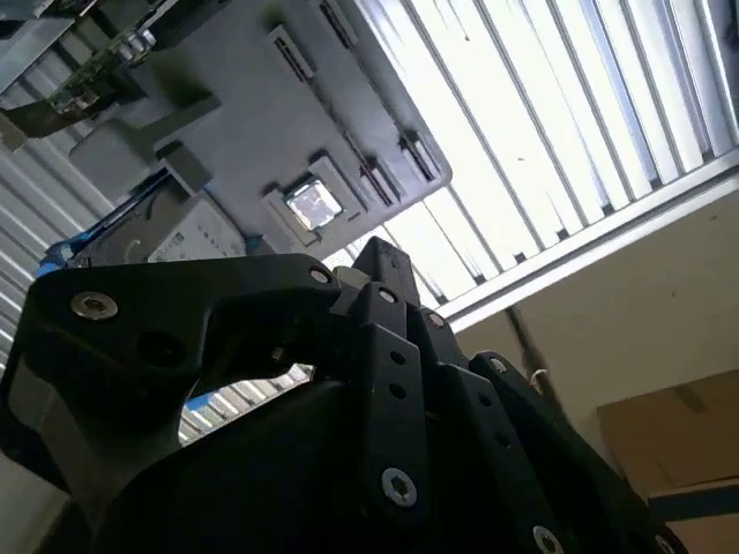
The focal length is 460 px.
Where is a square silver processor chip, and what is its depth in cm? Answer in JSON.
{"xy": [312, 202], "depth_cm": 35.5}
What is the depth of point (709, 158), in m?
0.353
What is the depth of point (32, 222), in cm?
38.8
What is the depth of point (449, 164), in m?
0.350
